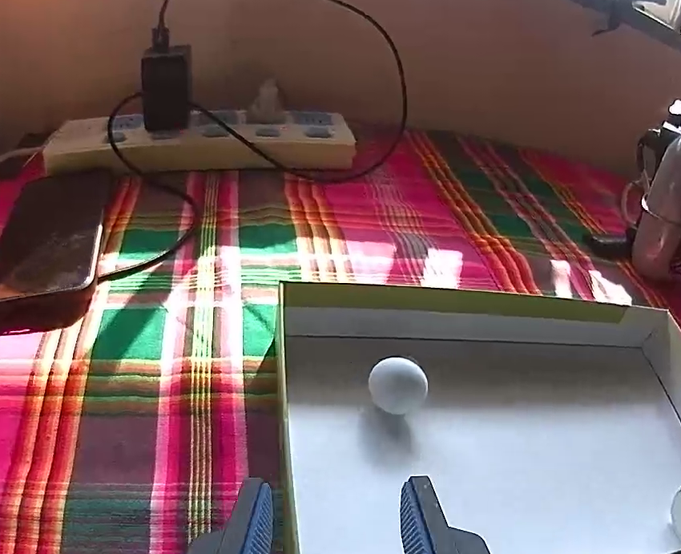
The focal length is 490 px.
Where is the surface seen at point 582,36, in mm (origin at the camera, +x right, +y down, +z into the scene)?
(269, -286, 468)

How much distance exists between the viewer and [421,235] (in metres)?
0.35

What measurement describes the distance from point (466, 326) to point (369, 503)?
0.11 metres

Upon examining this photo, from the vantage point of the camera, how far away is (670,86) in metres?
0.51

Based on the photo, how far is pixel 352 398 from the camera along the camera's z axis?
22.0cm

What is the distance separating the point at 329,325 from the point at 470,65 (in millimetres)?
382

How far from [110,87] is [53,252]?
0.26 meters

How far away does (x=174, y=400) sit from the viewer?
0.21 meters

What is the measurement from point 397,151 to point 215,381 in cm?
31.8

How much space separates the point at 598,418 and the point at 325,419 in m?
0.15

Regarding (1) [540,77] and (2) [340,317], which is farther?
(1) [540,77]

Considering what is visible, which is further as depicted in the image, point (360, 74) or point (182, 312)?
point (360, 74)

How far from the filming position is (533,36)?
46.8 cm

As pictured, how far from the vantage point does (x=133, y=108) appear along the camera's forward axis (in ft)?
1.39

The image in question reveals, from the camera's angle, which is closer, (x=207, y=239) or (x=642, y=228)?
(x=207, y=239)

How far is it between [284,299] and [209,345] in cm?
4.4

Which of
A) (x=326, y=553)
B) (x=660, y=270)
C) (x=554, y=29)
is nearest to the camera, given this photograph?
(x=326, y=553)

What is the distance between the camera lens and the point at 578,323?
0.855 feet

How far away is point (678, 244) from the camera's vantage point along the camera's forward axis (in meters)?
0.33

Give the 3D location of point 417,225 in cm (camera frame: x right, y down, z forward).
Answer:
(5.5, -3.8, 35.5)

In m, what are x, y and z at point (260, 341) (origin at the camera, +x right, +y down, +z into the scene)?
(-0.039, 0.032, 0.241)

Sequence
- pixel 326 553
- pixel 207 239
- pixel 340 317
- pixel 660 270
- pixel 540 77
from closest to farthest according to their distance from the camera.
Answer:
1. pixel 326 553
2. pixel 340 317
3. pixel 207 239
4. pixel 660 270
5. pixel 540 77

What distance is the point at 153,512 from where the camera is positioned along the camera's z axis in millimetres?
162
